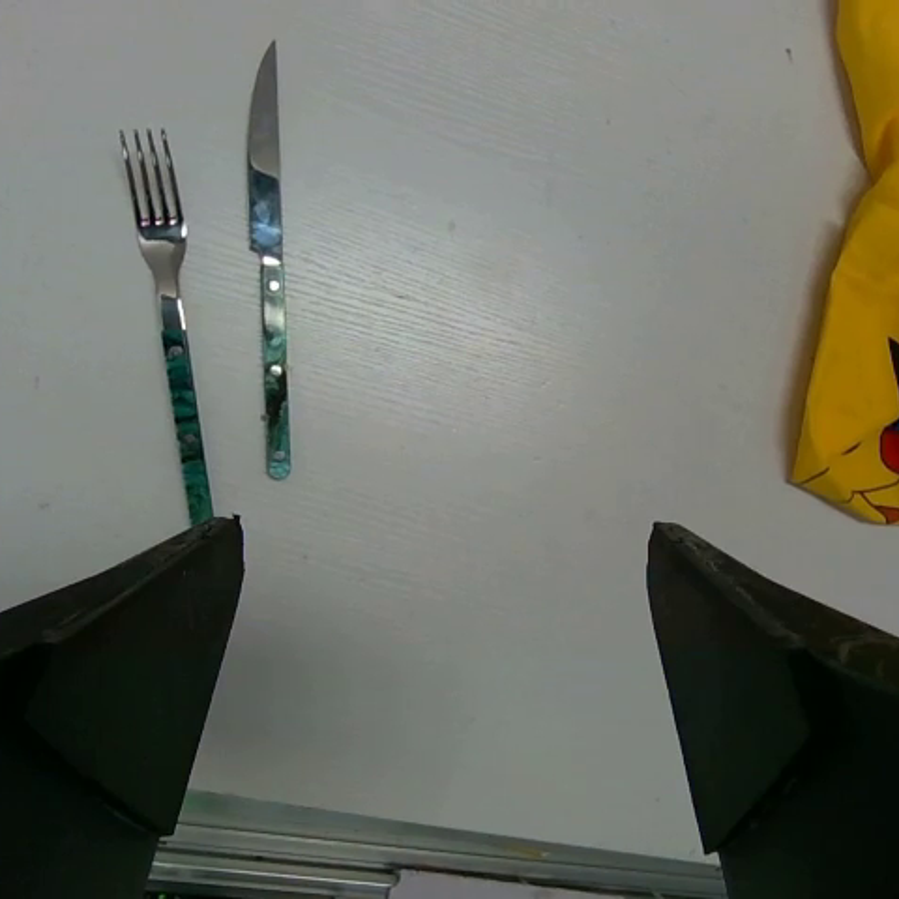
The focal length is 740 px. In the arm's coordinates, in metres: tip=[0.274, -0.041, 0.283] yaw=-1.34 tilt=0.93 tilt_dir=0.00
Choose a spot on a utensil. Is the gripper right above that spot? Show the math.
Utensil: at (263, 113)
Going straight down, the gripper lands at: (320, 490)
Error right in the image ≈ -0.032 m
Error up in the image ≈ 0.204 m
Image right, in the arm's axes = (cos(yaw), sin(yaw)) = (cos(-1.34), sin(-1.34)) = (0.229, -0.973)
Image up, in the arm's axes = (-sin(yaw), cos(yaw)) = (0.973, 0.229)
Move = error right × image right + error up × image up = -0.032 × (0.229, -0.973) + 0.204 × (0.973, 0.229) = (0.191, 0.078) m
New position = tip + move = (0.274, -0.041) + (0.191, 0.078) = (0.465, 0.037) m
Length of the move = √(0.191² + 0.078²) = 0.206 m
Lined up (within 0.02 m)? 0.206 ≥ 0.02, so no
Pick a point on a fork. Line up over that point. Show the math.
Fork: at (154, 197)
Going straight down, the gripper lands at: (320, 490)
Error right in the image ≈ -0.087 m
Error up in the image ≈ 0.154 m
Image right, in the arm's axes = (cos(yaw), sin(yaw)) = (cos(-1.34), sin(-1.34)) = (0.229, -0.973)
Image up, in the arm's axes = (-sin(yaw), cos(yaw)) = (0.973, 0.229)
Move = error right × image right + error up × image up = -0.087 × (0.229, -0.973) + 0.154 × (0.973, 0.229) = (0.130, 0.120) m
New position = tip + move = (0.274, -0.041) + (0.130, 0.120) = (0.404, 0.079) m
Length of the move = √(0.130² + 0.120²) = 0.177 m
Lined up to begin with (within 0.02 m)? 0.177 ≥ 0.02, so no
